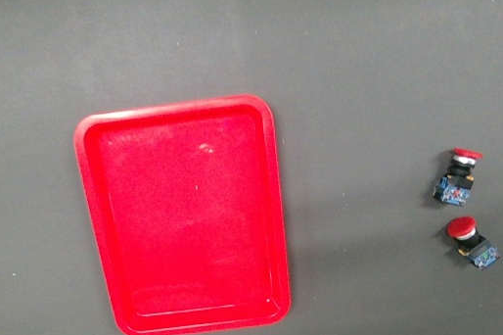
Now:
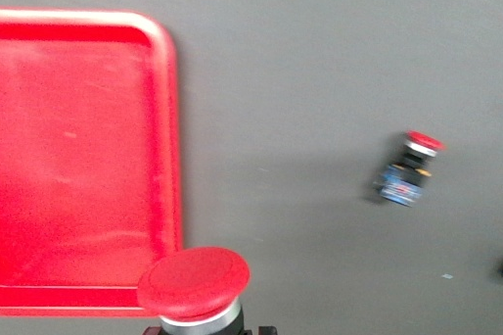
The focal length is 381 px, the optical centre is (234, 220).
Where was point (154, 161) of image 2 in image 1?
[260, 198]
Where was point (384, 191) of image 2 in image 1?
[442, 197]
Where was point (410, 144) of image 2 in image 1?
[457, 158]
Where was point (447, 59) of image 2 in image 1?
[472, 92]
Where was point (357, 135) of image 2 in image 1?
[412, 157]
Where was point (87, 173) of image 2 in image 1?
[209, 215]
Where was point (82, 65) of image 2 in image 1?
[204, 136]
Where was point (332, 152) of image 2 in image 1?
[394, 173]
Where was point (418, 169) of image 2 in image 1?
[466, 176]
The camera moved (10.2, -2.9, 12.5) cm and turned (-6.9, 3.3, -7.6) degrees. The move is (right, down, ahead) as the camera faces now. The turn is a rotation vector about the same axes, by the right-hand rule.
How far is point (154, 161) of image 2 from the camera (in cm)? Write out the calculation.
Match in image 1: (260, 198)
Lens distortion: small
With the camera's turn undone = (260, 198) rotated by (6.9, -3.3, 7.6) degrees = (244, 154)
Disparity in x = 244 - 154 = 90 px
Pixels from centre = 244 - 234 = 10 px
Depth = (focal length * move right - pixels from centre * move ahead) / disparity = (381 * 10.2 - 10 * 12.5) / 90 = (3886.2 - 125) / 90 = 3761.2 / 90 = 41.8 cm
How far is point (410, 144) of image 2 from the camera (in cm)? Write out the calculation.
Match in image 1: (457, 158)
Lens distortion: small
With the camera's turn undone = (457, 158) rotated by (6.9, -3.3, 7.6) degrees = (442, 141)
Disparity in x = 442 - 410 = 32 px
Pixels from centre = 442 - 234 = 208 px
Depth = (focal length * move right - pixels from centre * move ahead) / disparity = (381 * 10.2 - 208 * 12.5) / 32 = (3886.2 - 2600) / 32 = 1286.2 / 32 = 40.2 cm
